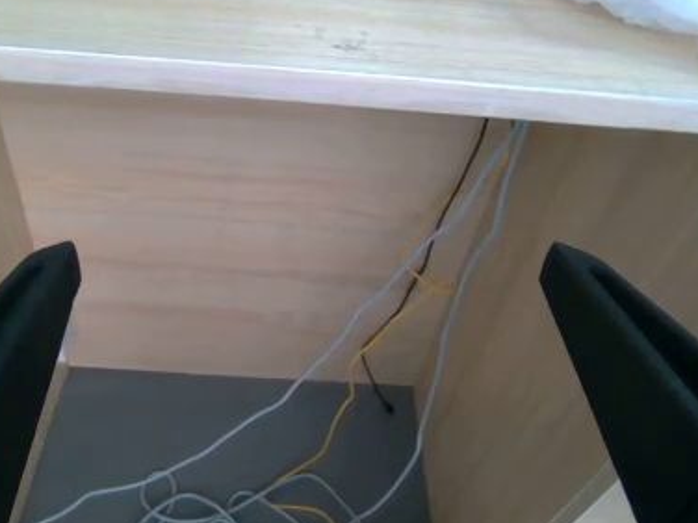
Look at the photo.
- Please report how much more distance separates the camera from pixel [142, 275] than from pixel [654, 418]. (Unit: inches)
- 38.1 inches.
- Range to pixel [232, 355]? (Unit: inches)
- 48.8 inches.
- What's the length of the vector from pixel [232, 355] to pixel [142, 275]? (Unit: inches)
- 10.7 inches.
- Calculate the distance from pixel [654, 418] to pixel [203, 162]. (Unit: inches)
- 34.5 inches.
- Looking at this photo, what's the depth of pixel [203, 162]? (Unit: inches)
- 36.2 inches.
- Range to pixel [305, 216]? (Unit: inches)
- 39.6 inches.
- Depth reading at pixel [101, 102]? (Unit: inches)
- 33.2 inches.
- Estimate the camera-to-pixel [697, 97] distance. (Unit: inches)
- 12.9 inches.
